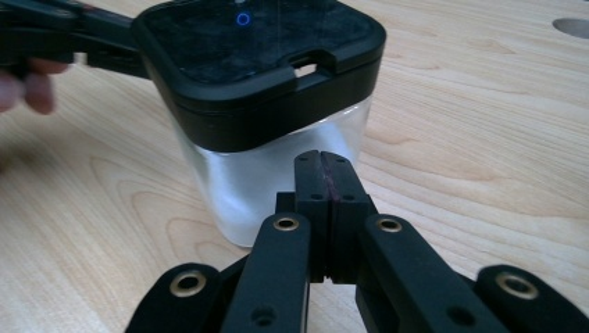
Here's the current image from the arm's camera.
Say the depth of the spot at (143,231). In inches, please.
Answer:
The depth is 5.8 inches.
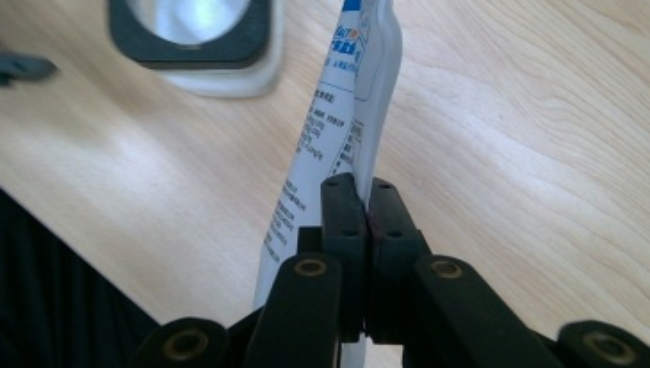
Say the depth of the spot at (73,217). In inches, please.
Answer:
The depth is 10.1 inches.
